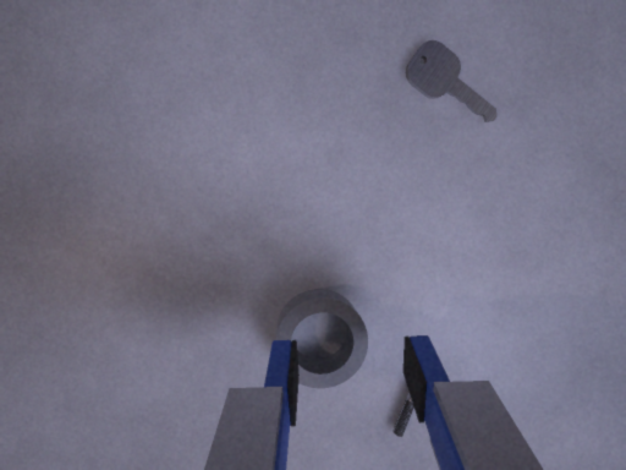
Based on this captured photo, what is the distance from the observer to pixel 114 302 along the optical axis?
7.60 inches

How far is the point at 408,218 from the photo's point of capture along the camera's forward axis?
203 millimetres

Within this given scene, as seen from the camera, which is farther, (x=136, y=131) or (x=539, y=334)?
(x=539, y=334)

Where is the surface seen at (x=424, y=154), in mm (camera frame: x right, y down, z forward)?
(61, -44, 200)

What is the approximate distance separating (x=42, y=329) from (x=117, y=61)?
142mm

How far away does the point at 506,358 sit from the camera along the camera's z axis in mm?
216

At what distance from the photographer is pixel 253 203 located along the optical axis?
195 millimetres

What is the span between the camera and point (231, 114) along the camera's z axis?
19.0cm

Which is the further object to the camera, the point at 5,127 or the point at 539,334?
the point at 539,334

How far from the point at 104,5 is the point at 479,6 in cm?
19.1

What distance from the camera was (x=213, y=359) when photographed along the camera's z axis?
20.0cm

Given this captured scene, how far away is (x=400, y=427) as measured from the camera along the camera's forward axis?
8.12 inches

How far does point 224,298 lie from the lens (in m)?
0.198

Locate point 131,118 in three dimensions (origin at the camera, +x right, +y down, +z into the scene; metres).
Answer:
(-0.091, -0.059, 0.185)

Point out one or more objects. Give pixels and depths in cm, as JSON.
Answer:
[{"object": "bolt", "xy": [404, 416], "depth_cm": 20.6}, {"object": "key", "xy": [444, 78], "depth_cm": 19.4}]

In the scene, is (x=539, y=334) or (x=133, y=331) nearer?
(x=133, y=331)

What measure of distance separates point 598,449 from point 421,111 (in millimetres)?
232

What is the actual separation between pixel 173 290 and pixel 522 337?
0.657 feet
